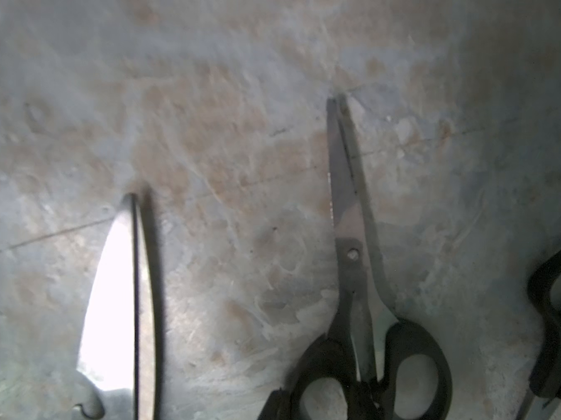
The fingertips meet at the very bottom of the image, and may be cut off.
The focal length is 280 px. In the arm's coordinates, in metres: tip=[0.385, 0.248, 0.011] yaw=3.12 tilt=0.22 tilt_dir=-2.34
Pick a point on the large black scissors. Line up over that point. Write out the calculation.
Large black scissors: at (365, 346)
Spot straight below the gripper: (310, 384)
Gap right in the picture ≈ 0.019 m
Gap up in the picture ≈ 0.017 m
Picture right, in the arm's axes = (cos(yaw), sin(yaw)) = (cos(3.12), sin(3.12)) = (-1.000, 0.022)
Picture up, in the arm's axes = (-sin(yaw), cos(yaw)) = (-0.022, -1.000)
Move = gap right · picture right + gap up · picture up = 0.019 · (-1.000, 0.022) + 0.017 · (-0.022, -1.000) = (-0.019, -0.017) m
Target = tip + move = (0.385, 0.248) + (-0.019, -0.017) = (0.366, 0.231) m
Distance to move = √((-0.019)² + (-0.017)²) = 0.025 m
Lined up before the move (within 0.02 m)? 0.025 ≥ 0.02, so no
